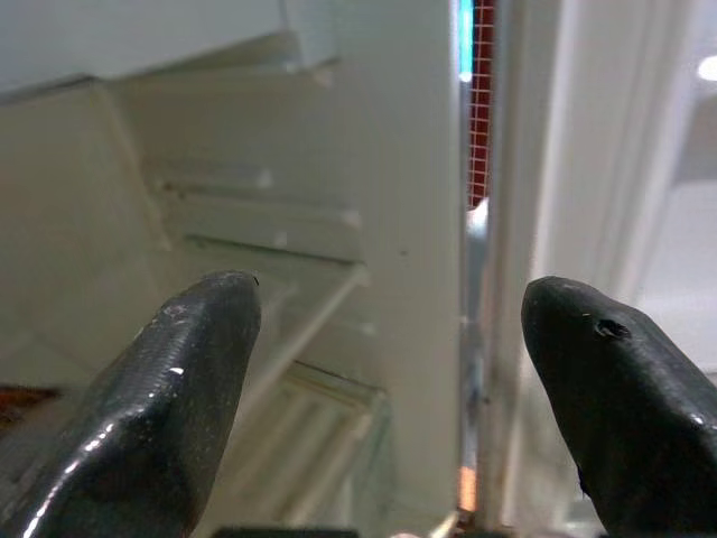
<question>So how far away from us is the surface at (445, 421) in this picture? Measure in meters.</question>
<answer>0.516</answer>
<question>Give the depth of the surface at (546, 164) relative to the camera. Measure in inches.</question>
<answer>10.6</answer>
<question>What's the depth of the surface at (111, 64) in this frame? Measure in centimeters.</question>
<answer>19.8</answer>
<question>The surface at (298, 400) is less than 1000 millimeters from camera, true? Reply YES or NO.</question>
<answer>YES</answer>
